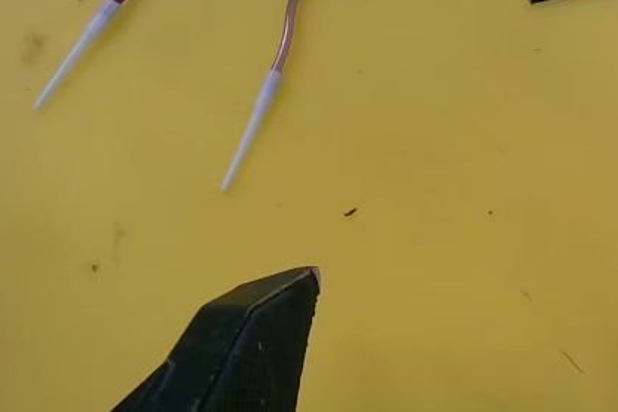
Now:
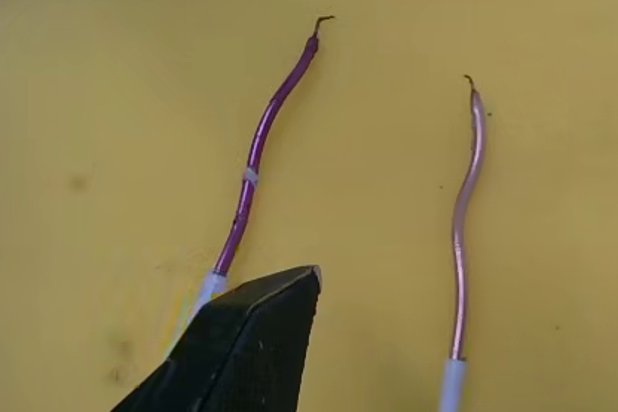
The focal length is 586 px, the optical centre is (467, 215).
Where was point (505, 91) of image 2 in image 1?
out of view
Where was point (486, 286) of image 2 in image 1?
[307, 37]
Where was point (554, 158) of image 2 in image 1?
out of view
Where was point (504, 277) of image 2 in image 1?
[321, 34]
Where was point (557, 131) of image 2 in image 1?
out of view
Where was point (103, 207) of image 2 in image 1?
out of view
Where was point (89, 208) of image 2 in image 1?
out of view
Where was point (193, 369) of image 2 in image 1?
on the gripper
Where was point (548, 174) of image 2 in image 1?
out of view
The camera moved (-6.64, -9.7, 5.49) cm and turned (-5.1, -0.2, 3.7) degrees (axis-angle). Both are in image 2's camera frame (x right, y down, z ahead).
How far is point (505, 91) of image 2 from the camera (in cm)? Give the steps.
Match in image 1: out of view, so can't triangulate
Depth ≈ 17.1 cm
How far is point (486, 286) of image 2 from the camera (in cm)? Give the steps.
Match in image 1: (307, 37)
Lens distortion: small
Corrected for the turn = (307, 37) rotated by (5.1, 0.2, -3.7) degrees = (291, -10)
Parallax in y = -10 − 286 = -296 px
Pixels from centre = -10 − 215 = -225 px
Depth = (focal length × move down − pixels from centre × move ahead) / parallax = (586 × (-9.7) − (-225) × 5.49) / (-296) = (-5684.2 − (-1235.25)) / (-296) = -4448.95 / (-296) = 15.0 cm
